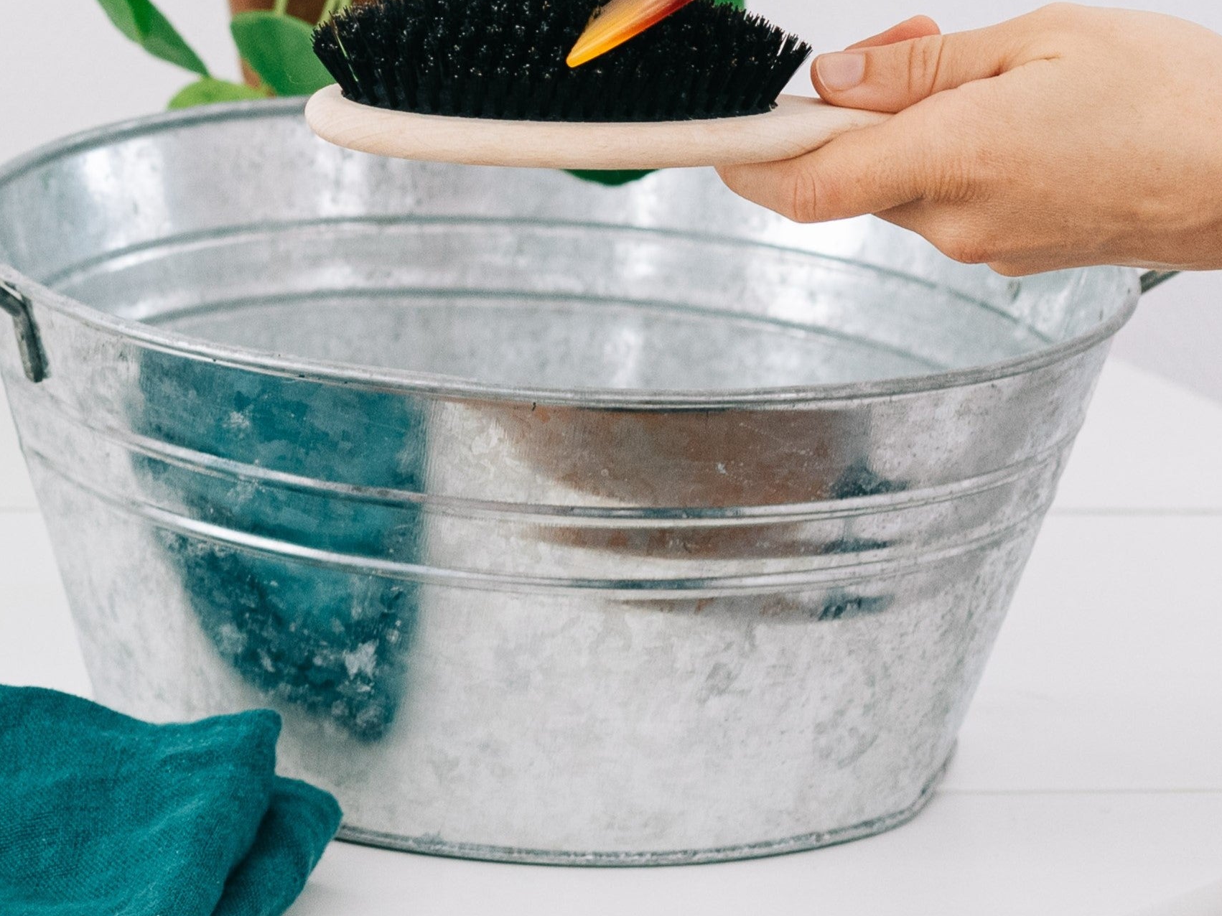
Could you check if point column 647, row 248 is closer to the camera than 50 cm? No
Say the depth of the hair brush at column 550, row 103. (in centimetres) 89.2 cm
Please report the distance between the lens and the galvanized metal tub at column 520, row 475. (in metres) 0.823 m
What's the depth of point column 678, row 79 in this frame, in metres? 0.898 m
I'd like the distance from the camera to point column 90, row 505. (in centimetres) 88.4 cm
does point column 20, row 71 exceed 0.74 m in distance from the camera Yes
